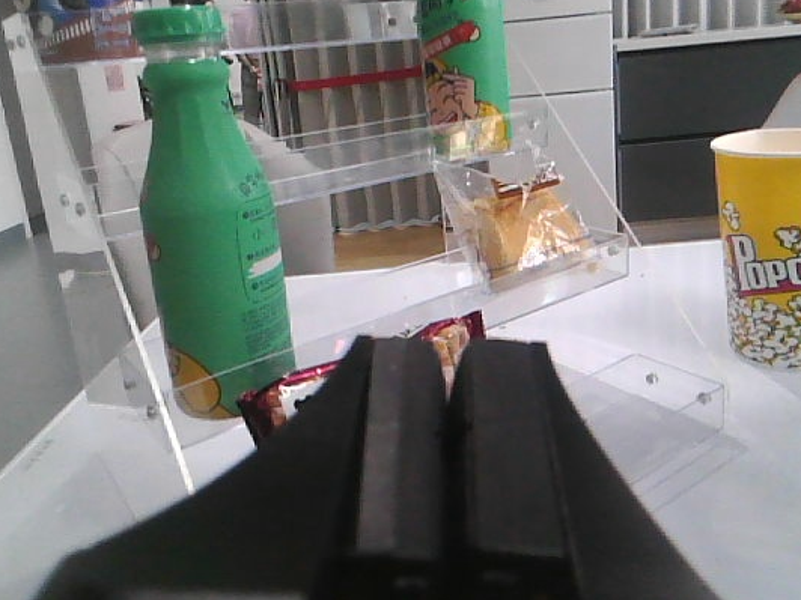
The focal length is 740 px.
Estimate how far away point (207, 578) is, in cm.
6.1
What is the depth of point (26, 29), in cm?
44.6
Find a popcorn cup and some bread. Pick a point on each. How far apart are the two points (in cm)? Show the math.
Popcorn cup: pixel (791, 250), depth ≈ 56.0 cm
Bread: pixel (518, 229), depth ≈ 50.3 cm
Difference across the image ≈ 21.1 cm
Depth difference = 56.0 - 50.3 = 5.7 cm
Straight-line distance = √(difference across the image² + depth difference²) = √(21.1² + 5.7²) = 21.9 cm
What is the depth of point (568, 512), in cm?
7.6
